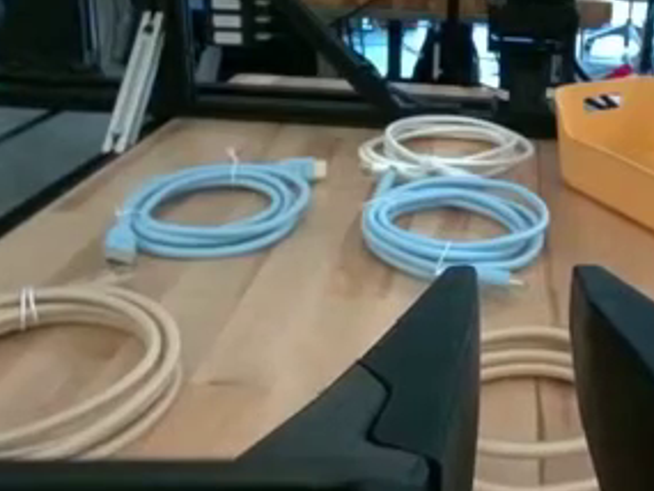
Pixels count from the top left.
- Which is closer to where the photo was taken from, the surface at (393, 336) or the surface at (324, 168)?
- The surface at (393, 336)
- So how far away from us is the surface at (304, 127) in this picture? Give it in centimetres.
- 77.5 cm
- I want to know how far the surface at (180, 315) is from the camera. Give it in centimetres.
- 45.7 cm
- When you look at this photo, can you tell me which of the two, the surface at (28, 278) or the surface at (246, 17), is positioned farther away from the camera that took it?
- The surface at (246, 17)
- Checking: how far is the surface at (512, 343) from my camera right now? Give it in centimetres.
- 41.3 cm
- how far apart the surface at (512, 343) and the surface at (393, 336)
Give it in centimetres.
- 34.6 cm
- Find the real distance, not the image one, between the surface at (28, 278) and the surface at (180, 315). Give it in centimetres.
- 10.9 cm
